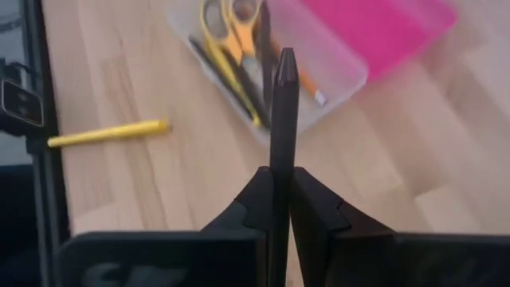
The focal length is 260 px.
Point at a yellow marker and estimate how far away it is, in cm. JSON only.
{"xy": [151, 127], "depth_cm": 27.3}
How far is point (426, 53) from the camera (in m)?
0.300
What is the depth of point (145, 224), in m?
0.255
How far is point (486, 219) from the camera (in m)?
0.236
